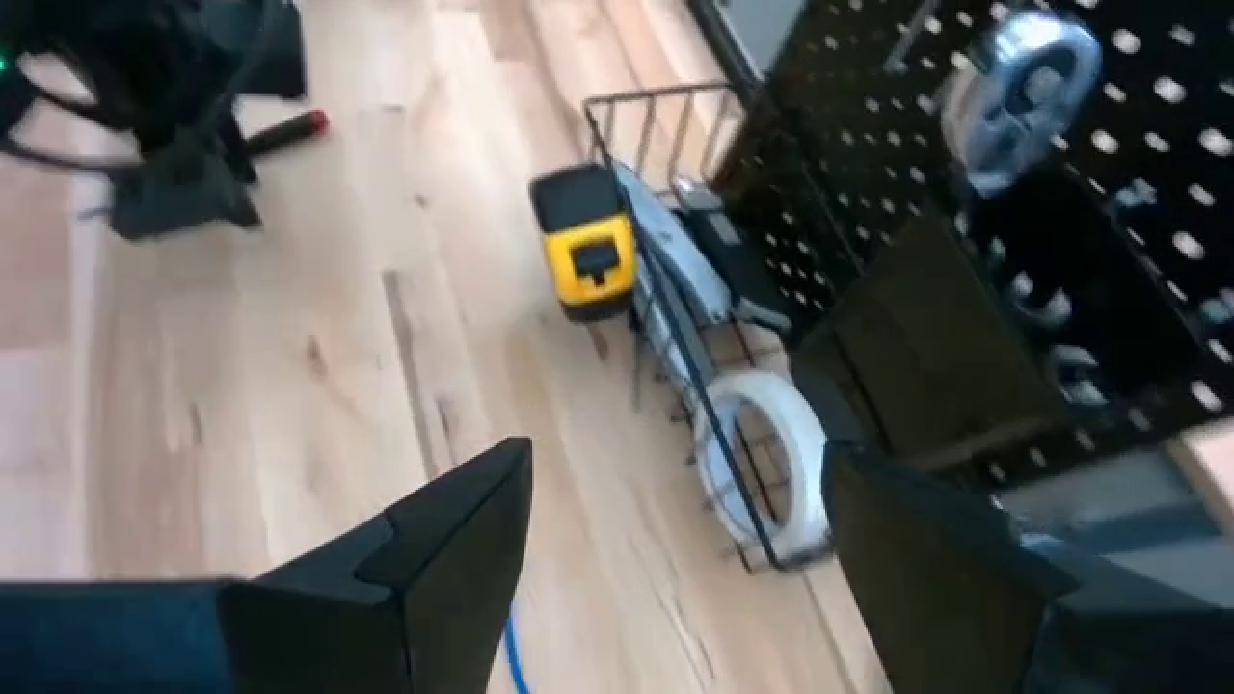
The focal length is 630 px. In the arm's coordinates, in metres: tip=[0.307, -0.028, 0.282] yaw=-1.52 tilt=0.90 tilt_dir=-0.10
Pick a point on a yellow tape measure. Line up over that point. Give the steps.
Yellow tape measure: pixel (587, 251)
Where the gripper would land: (541, 631)
Error right in the image ≈ 0.002 m
Error up in the image ≈ 0.176 m
Image right, in the arm's axes = (cos(yaw), sin(yaw)) = (cos(-1.52), sin(-1.52)) = (0.051, -0.999)
Image up, in the arm's axes = (-sin(yaw), cos(yaw)) = (0.999, 0.051)
Move = error right × image right + error up × image up = 0.002 × (0.051, -0.999) + 0.176 × (0.999, 0.051) = (0.176, 0.007) m
New position = tip + move = (0.307, -0.028) + (0.176, 0.007) = (0.483, -0.021) m
Length of the move = √(0.176² + 0.007²) = 0.176 m
Lined up to begin with (within 0.02 m)? 0.176 ≥ 0.02, so no
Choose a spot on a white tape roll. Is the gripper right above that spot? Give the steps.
White tape roll: pixel (760, 453)
Where the gripper would land: (541, 631)
Error right in the image ≈ 0.135 m
Error up in the image ≈ 0.109 m
Image right, in the arm's axes = (cos(yaw), sin(yaw)) = (cos(-1.52), sin(-1.52)) = (0.051, -0.999)
Image up, in the arm's axes = (-sin(yaw), cos(yaw)) = (0.999, 0.051)
Move = error right × image right + error up × image up = 0.135 × (0.051, -0.999) + 0.109 × (0.999, 0.051) = (0.116, -0.129) m
New position = tip + move = (0.307, -0.028) + (0.116, -0.129) = (0.423, -0.157) m
Length of the move = √(0.116² + (-0.129)²) = 0.173 m
Lined up (within 0.02 m)? 0.173 ≥ 0.02, so no
